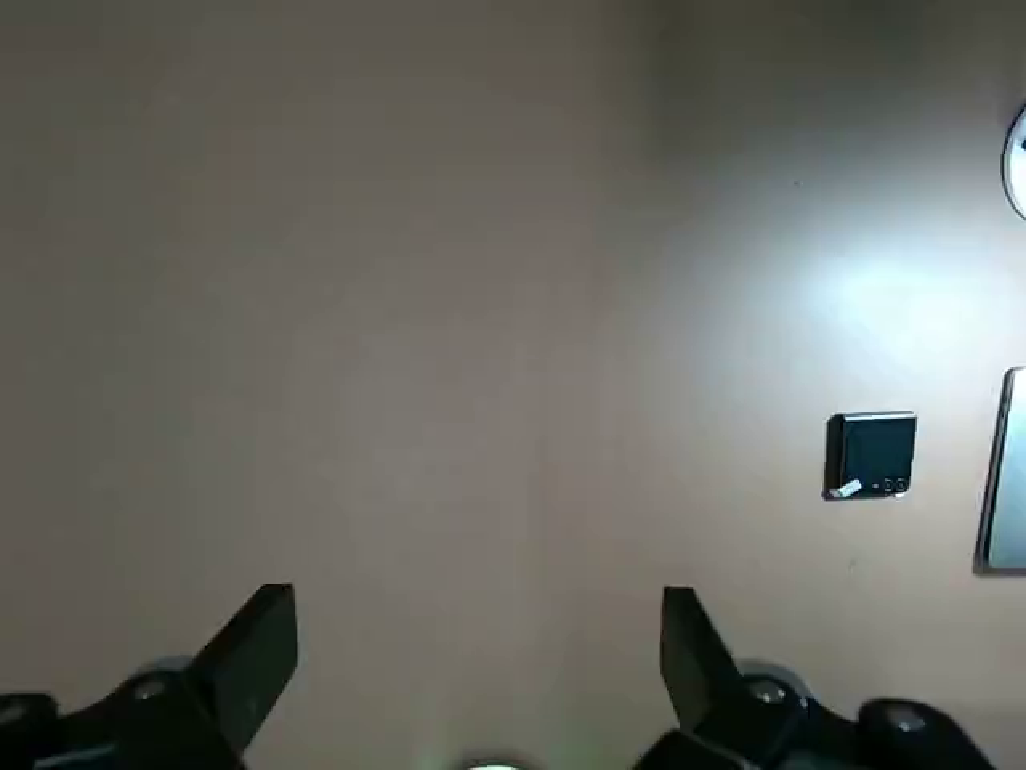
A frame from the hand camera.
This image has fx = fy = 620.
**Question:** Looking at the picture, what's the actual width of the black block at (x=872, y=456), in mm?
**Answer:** 88

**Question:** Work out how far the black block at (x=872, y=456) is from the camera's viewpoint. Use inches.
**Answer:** 24.8

